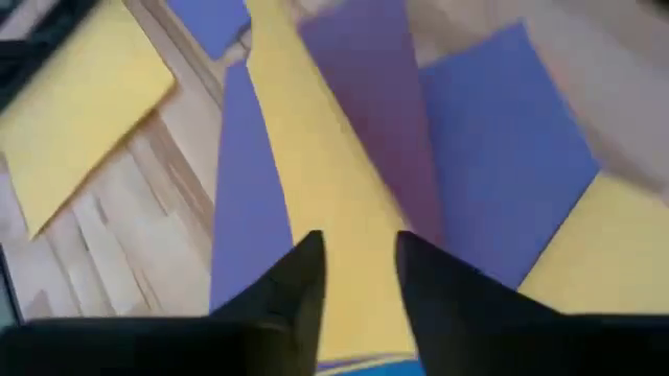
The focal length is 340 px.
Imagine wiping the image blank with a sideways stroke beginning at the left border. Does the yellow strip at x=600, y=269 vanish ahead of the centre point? no
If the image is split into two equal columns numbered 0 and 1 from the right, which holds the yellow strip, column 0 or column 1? column 0
